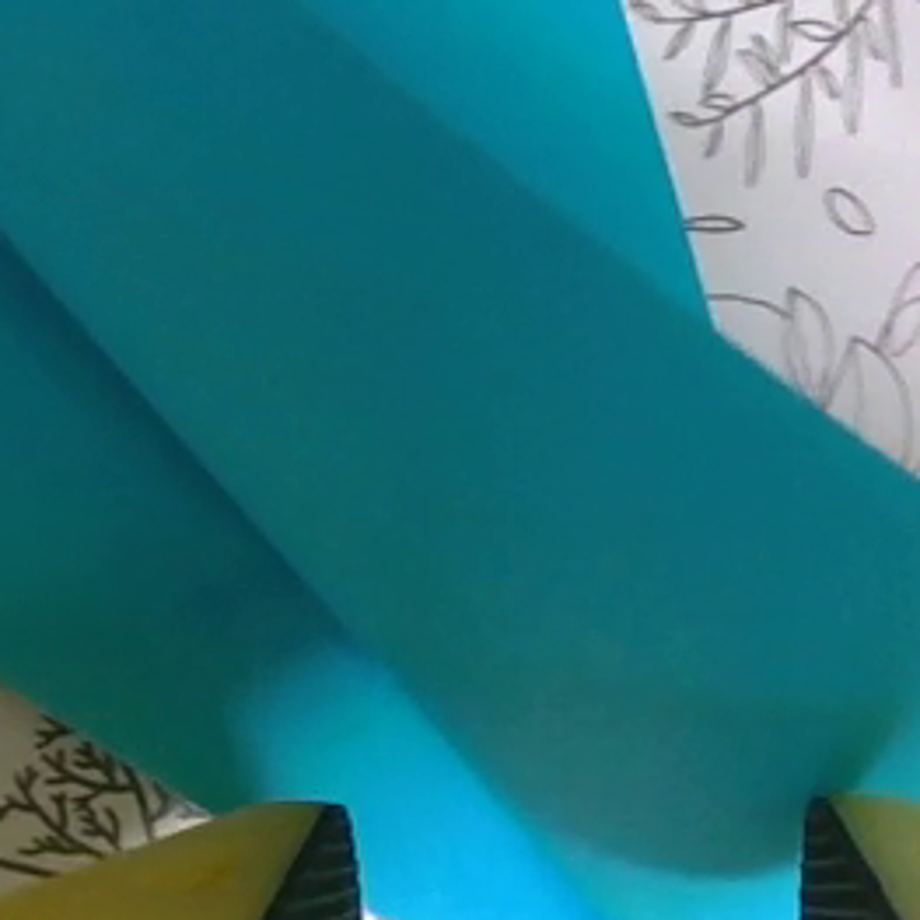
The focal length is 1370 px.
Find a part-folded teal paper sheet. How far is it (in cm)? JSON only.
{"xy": [397, 295], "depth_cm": 9.0}
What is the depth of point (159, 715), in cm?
9.6
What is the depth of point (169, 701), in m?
0.096
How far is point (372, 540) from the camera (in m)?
0.092
